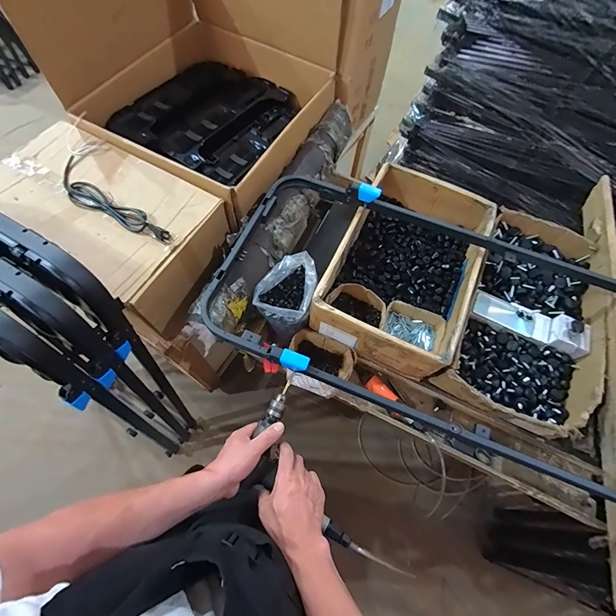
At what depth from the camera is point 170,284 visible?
752mm

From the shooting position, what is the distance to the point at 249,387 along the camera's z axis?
1.492 m

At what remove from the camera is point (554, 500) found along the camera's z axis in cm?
80.0

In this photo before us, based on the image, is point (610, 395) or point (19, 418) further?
point (19, 418)

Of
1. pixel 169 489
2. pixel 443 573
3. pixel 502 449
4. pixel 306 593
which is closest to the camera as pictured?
pixel 306 593

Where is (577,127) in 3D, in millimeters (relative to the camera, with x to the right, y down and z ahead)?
(1008, -677, 1217)

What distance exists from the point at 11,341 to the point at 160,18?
3.436 feet

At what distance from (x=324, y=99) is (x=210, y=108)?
0.363 m

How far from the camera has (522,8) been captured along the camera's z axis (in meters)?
1.054

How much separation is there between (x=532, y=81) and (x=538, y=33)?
0.488 feet

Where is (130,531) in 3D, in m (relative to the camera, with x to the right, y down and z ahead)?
(-0.235, 0.295, 0.430)

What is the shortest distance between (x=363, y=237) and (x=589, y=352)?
658 mm

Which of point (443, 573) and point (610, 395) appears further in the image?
point (443, 573)

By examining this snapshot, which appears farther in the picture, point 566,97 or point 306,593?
point 566,97

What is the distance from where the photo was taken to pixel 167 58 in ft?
3.356

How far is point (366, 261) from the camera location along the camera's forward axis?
983 mm

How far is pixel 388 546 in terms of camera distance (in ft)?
4.069

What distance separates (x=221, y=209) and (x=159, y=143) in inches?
12.80

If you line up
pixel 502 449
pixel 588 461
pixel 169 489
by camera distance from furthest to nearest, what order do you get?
pixel 588 461 > pixel 502 449 > pixel 169 489

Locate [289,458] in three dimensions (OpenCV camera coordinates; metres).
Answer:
(-0.031, 0.255, 0.552)

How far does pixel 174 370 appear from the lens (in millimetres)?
1498

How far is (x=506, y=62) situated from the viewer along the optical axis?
3.892 ft

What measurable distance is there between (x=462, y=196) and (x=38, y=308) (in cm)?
103.8
